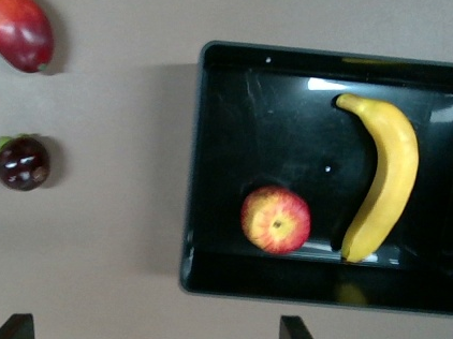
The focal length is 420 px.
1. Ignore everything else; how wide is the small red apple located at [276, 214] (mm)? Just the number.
71
